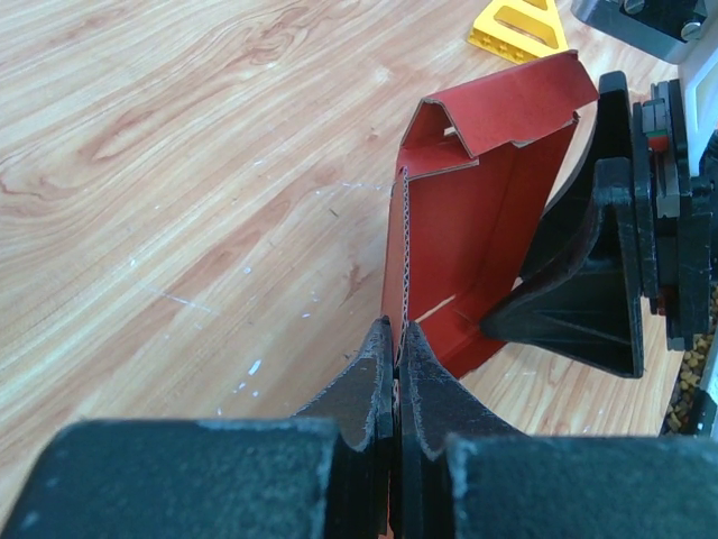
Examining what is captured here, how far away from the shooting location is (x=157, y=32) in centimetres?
33.6

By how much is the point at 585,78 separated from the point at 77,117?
27.2 cm

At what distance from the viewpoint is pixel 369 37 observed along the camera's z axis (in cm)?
38.7

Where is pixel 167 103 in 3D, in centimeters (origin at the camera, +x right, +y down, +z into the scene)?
(-11.7, -10.2, 31.0)

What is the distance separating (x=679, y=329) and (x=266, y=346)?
0.19m

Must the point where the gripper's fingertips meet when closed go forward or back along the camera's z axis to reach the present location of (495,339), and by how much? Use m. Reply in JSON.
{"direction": "forward", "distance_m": 0.095}

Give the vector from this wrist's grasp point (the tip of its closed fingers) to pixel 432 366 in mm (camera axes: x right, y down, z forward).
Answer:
(4, 2, -45)

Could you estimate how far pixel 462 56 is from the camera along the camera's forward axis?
1.327 ft

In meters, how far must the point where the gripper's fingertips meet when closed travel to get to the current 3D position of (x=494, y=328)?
0.10

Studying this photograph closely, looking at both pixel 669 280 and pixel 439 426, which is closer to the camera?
pixel 439 426

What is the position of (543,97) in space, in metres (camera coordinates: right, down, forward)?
(0.064, -0.059, 0.162)

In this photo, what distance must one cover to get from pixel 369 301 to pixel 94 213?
0.15 metres

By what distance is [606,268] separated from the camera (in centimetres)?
17.3

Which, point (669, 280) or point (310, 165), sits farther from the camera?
point (310, 165)

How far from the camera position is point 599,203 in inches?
6.08

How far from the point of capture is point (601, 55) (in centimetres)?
46.1

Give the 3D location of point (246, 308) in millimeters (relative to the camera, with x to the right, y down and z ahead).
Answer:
(-58, 20, 260)

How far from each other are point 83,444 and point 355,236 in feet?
0.87

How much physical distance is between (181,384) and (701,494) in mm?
235

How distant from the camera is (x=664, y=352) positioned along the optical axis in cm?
30.9

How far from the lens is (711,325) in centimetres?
34.8

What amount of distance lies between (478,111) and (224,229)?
0.17 m

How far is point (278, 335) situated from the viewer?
25.8 cm

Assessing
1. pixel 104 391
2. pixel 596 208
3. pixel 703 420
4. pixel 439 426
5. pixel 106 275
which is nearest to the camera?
pixel 439 426

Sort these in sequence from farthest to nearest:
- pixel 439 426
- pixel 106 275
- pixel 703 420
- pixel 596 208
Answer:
1. pixel 703 420
2. pixel 106 275
3. pixel 596 208
4. pixel 439 426

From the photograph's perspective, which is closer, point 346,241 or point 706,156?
point 706,156

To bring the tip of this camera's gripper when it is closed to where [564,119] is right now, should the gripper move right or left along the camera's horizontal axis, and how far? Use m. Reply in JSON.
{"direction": "right", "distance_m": 0.058}
